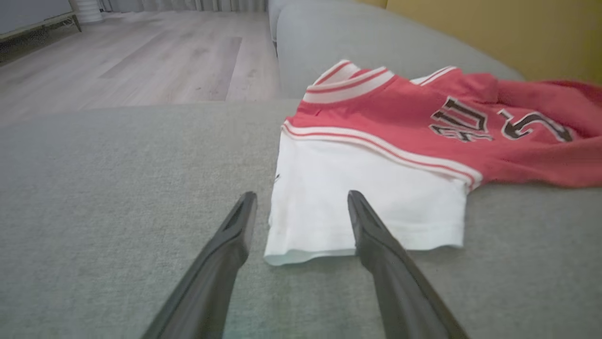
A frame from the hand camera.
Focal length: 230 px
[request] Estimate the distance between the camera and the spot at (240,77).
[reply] 126.3 cm.
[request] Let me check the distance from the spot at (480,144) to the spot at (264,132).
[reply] 18.7 cm.
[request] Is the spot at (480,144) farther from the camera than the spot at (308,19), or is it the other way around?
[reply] The spot at (308,19).
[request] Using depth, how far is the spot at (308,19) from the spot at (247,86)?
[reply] 51.3 cm.
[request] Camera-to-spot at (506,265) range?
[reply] 12.2 cm.
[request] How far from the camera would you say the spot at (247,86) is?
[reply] 118.7 cm.
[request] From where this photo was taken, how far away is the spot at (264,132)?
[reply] 21.5 cm.
